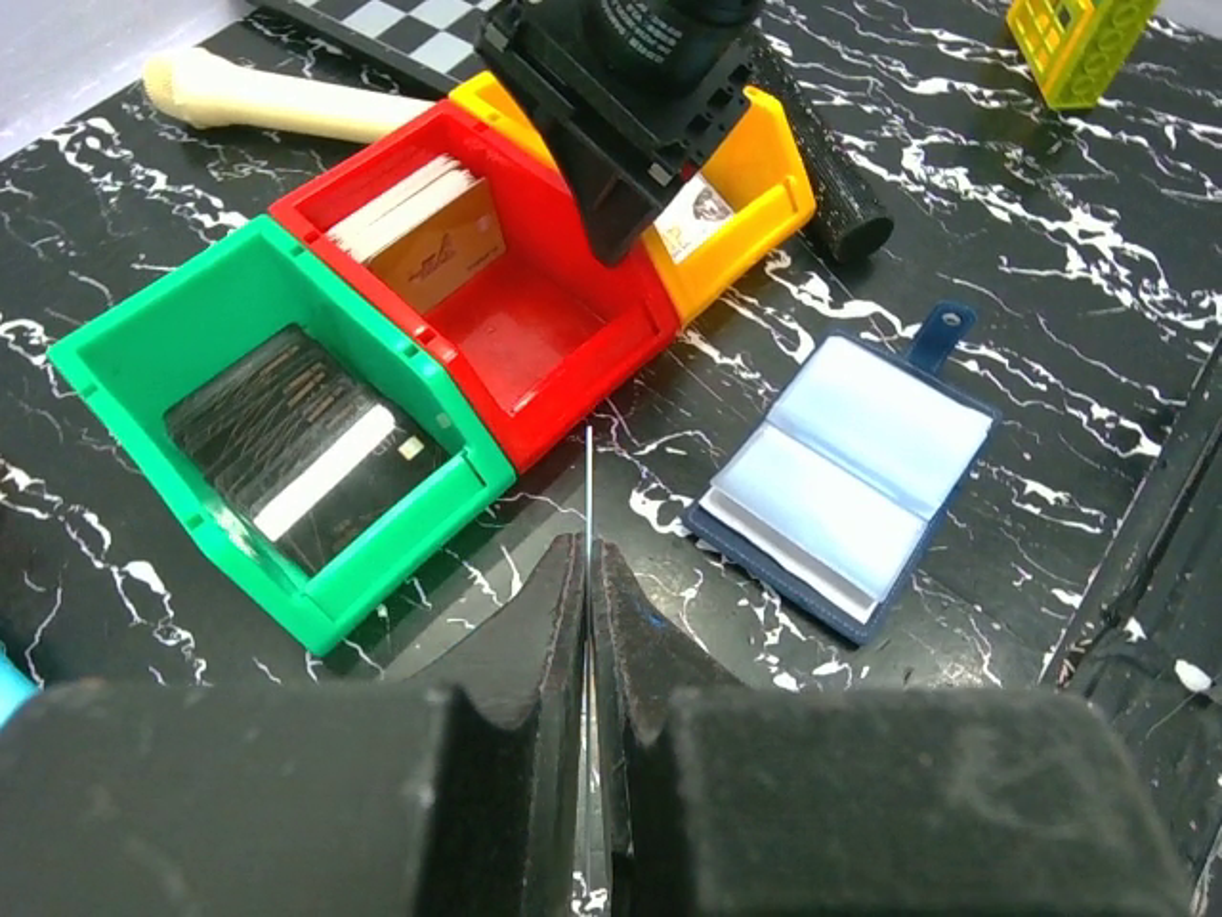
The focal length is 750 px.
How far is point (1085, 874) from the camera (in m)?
0.03
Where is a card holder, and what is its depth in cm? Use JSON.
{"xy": [825, 507], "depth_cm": 36.4}
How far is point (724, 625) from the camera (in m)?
0.35
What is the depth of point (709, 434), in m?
0.40
